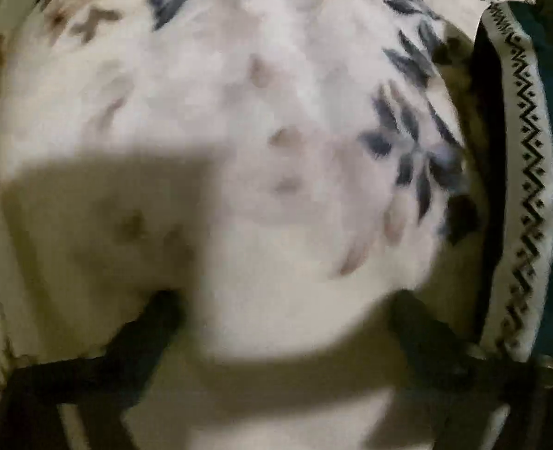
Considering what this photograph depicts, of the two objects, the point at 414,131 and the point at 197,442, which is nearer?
the point at 197,442

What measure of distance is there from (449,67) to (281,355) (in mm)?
172

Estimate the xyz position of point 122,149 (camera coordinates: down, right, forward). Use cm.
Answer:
(-2.7, -5.7, 9.0)

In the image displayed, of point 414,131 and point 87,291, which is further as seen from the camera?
point 414,131

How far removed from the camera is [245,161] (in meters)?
0.093

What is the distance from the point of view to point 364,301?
0.096m

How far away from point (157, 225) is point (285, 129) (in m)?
0.055

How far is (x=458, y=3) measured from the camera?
148 millimetres

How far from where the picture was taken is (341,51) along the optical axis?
0.107 m

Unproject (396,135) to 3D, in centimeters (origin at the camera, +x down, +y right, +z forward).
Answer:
(-3.6, 4.9, 10.4)

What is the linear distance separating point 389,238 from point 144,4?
154mm

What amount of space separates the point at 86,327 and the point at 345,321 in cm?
9.5

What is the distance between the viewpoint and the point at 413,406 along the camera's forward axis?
0.095m

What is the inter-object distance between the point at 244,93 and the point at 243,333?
0.084 meters

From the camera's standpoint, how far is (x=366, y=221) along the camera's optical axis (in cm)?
9.6

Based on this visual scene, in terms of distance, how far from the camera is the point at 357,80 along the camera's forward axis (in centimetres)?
10.6

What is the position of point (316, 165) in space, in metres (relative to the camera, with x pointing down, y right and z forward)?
(-0.021, 0.014, 0.096)

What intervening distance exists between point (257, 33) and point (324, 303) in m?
0.111

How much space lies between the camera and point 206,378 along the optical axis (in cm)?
8.7

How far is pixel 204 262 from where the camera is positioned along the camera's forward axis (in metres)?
0.090
